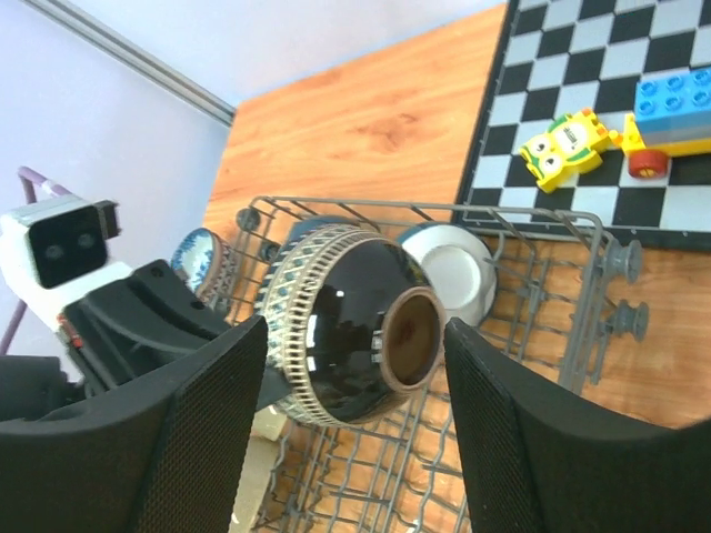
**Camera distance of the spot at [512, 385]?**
89 millimeters

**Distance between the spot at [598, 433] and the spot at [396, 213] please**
523 millimeters

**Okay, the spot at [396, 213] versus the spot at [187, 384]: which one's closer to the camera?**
The spot at [187, 384]

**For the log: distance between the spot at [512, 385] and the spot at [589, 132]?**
380 millimeters

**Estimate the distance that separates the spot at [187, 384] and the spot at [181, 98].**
950 millimeters

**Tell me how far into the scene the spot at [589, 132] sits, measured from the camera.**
399 millimeters

